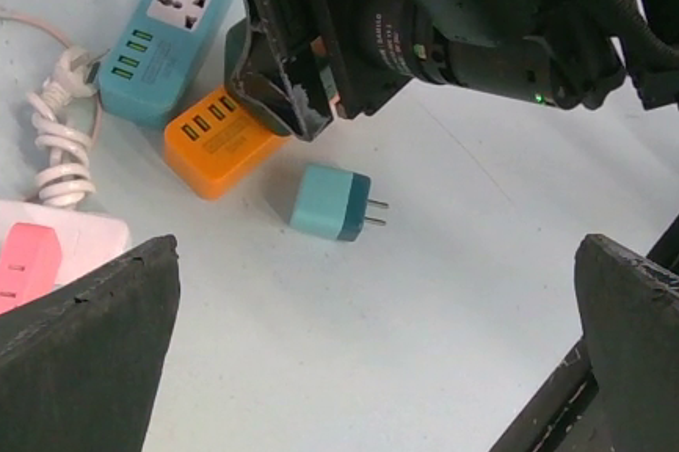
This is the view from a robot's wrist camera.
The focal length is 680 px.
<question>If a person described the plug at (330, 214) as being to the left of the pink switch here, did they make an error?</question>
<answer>yes</answer>
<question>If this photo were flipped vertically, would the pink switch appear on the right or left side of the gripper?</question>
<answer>left</answer>
